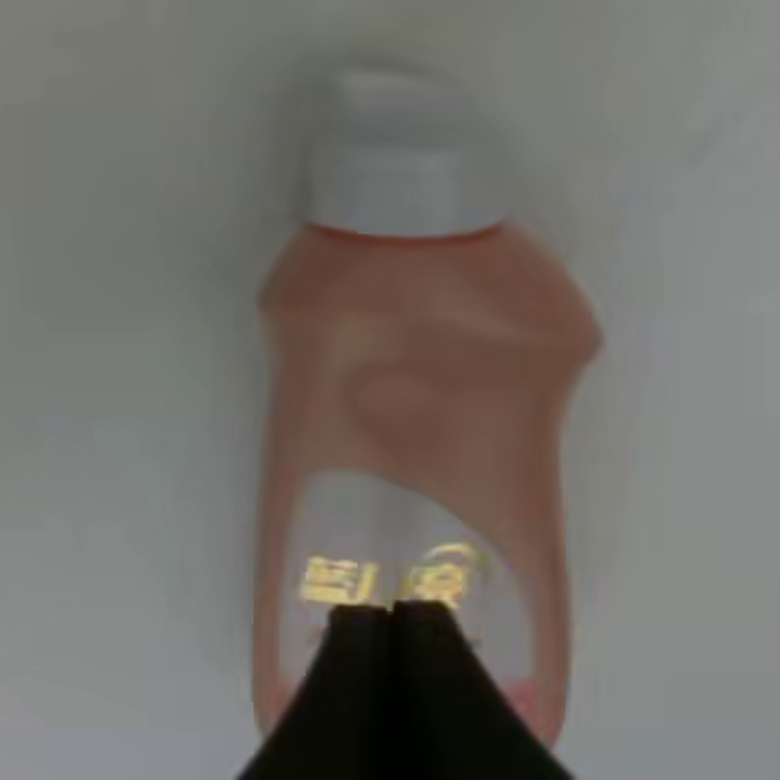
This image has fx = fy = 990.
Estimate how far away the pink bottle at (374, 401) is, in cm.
16.4
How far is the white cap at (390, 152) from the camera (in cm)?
15.3
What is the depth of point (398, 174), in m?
0.150
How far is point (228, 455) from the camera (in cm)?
16.7
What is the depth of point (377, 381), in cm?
15.9
